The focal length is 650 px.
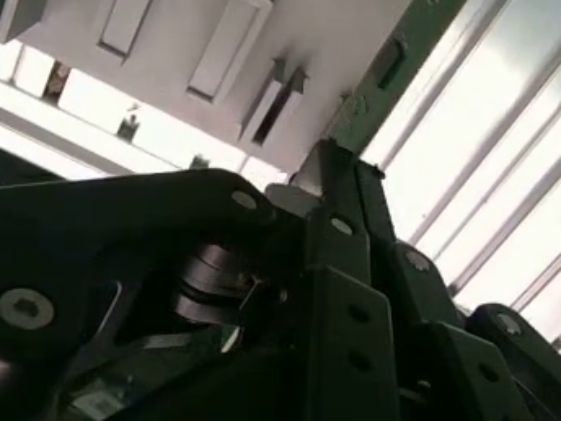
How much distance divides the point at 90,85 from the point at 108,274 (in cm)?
24.2

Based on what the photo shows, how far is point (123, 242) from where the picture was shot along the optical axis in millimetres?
93

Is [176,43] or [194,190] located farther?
[176,43]

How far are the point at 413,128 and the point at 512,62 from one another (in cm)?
5.5

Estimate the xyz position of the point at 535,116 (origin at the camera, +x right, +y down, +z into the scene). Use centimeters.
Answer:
(12.5, -4.6, 31.2)

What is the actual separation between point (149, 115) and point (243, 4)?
0.263 ft

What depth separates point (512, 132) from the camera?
1.040ft

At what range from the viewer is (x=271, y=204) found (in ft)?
0.397

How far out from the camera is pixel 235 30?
11.06 inches

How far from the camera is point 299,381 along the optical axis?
0.080 metres

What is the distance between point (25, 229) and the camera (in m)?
0.085

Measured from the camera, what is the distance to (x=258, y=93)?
298 mm

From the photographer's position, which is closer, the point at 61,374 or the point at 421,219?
the point at 61,374

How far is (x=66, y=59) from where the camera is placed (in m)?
0.303

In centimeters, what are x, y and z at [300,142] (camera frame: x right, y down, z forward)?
(1.0, -3.3, 31.8)

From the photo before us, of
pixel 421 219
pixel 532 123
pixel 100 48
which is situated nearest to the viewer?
pixel 100 48

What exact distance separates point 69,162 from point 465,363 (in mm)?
285

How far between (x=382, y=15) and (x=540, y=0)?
7.1 cm

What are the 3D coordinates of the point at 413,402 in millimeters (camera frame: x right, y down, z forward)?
(19, 28, 94)

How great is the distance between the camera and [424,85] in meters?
0.307

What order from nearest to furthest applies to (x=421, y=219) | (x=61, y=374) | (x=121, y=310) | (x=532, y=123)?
1. (x=61, y=374)
2. (x=121, y=310)
3. (x=532, y=123)
4. (x=421, y=219)

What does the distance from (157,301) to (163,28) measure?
209 millimetres
